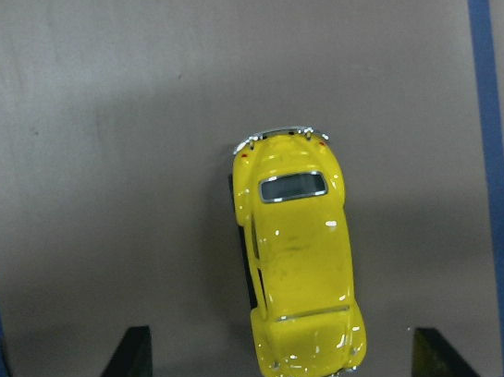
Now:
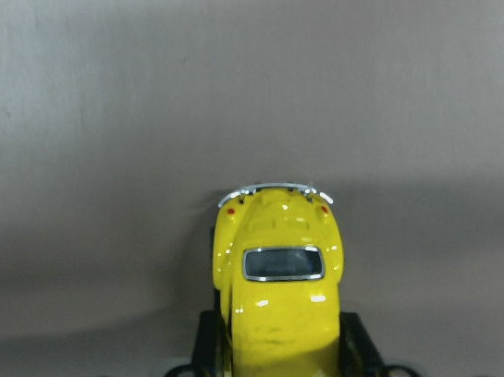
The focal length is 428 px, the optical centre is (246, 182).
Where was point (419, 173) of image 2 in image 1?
[385, 147]
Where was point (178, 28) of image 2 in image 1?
[167, 41]
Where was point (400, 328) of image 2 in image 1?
[384, 286]
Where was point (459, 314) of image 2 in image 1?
[434, 269]
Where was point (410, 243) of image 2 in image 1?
[384, 209]
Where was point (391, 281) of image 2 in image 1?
[371, 244]
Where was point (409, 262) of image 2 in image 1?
[385, 226]
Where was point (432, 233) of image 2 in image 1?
[402, 198]
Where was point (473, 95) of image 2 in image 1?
[423, 76]
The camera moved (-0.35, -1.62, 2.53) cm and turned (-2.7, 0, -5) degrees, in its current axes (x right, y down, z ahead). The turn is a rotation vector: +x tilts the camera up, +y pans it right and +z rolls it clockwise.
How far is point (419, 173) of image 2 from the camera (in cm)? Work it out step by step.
Same point in image 1: (385, 147)
Lens distortion: small
Without the rotation = (385, 147) rotated by (2.7, 0, 5) degrees = (389, 139)
Shift in y = 139 - 173 = -34 px
Pixels from centre = 139 - 182 = -43 px
Depth = (focal length * move down - pixels from centre * move ahead) / shift = (428 * (-1.62) - (-43) * 2.53) / (-34) = (-693.36 - (-108.79)) / (-34) = -584.57 / (-34) = 17.2 cm
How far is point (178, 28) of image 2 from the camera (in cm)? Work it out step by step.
Same point in image 1: (167, 41)
Lens distortion: small
Without the rotation = (167, 41) rotated by (2.7, 0, 5) degrees = (179, 12)
Shift in y = 12 - 28 = -16 px
Pixels from centre = 12 - 182 = -170 px
Depth = (focal length * move down - pixels from centre * move ahead) / shift = (428 * (-1.62) - (-170) * 2.53) / (-16) = (-693.36 - (-430.1)) / (-16) = -263.26 / (-16) = 16.5 cm
